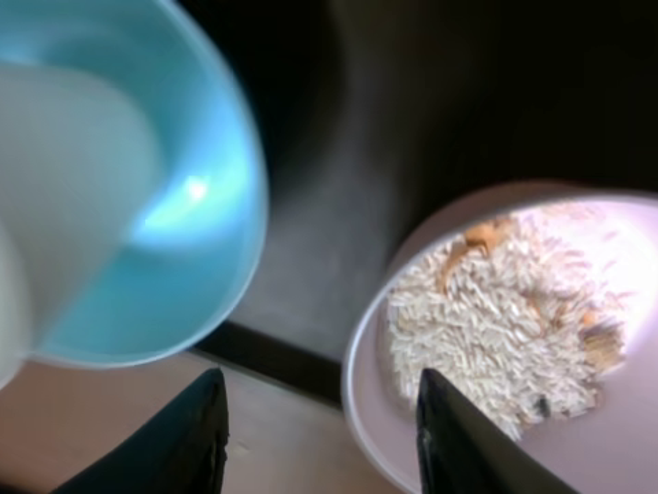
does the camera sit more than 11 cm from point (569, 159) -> Yes.
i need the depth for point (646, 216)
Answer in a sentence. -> Looking through the camera, point (646, 216) is about 15.1 cm away.
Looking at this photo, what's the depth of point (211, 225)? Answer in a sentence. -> The distance from the camera to point (211, 225) comes out to 16.6 cm.
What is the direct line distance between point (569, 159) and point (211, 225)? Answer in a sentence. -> Going straight from point (569, 159) to point (211, 225) covers 12.7 cm.
